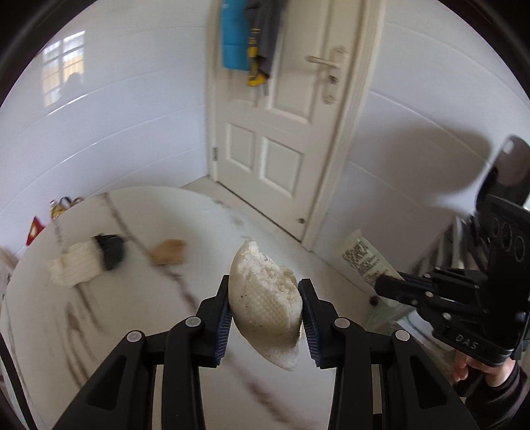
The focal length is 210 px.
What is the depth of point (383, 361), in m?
0.065
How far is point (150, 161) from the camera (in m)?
1.169
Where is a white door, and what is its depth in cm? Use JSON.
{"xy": [278, 126], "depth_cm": 91.3}
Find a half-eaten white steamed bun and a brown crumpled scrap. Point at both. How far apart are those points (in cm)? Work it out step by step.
Half-eaten white steamed bun: pixel (265, 304), depth ≈ 10.0 cm
Brown crumpled scrap: pixel (169, 252), depth ≈ 25.7 cm
Gap across the image ≈ 12.8 cm
Depth gap = 25.7 - 10.0 = 15.7 cm
Straight-line distance = sqrt(gap across the image^2 + depth gap^2) = sqrt(12.8^2 + 15.7^2) = 20.3 cm
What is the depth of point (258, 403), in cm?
15.7
